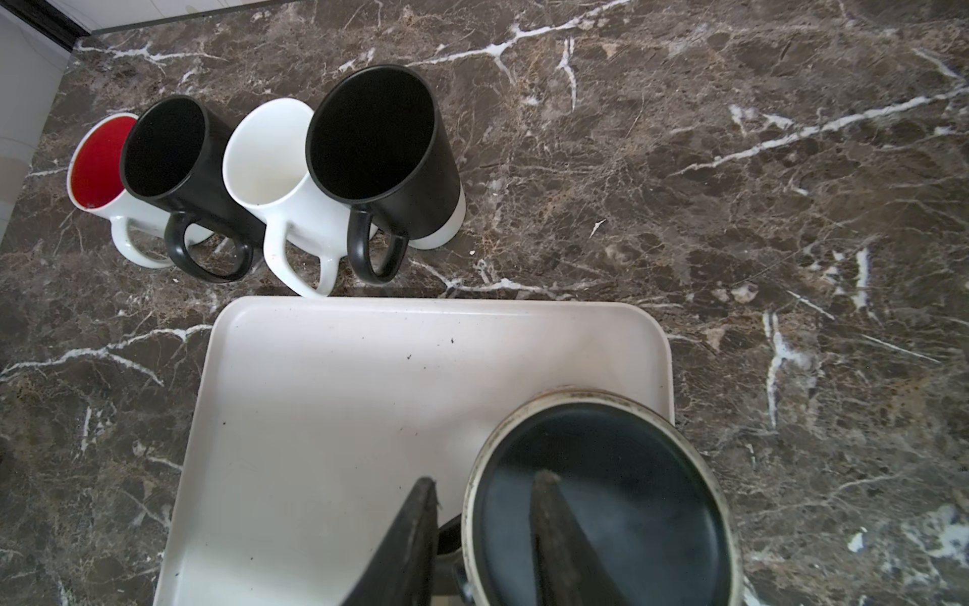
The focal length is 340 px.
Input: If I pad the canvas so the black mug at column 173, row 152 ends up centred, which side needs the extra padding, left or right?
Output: left
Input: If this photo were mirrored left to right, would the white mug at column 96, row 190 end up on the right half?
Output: yes
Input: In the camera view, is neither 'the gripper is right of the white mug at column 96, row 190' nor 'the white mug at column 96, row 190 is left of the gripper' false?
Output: yes
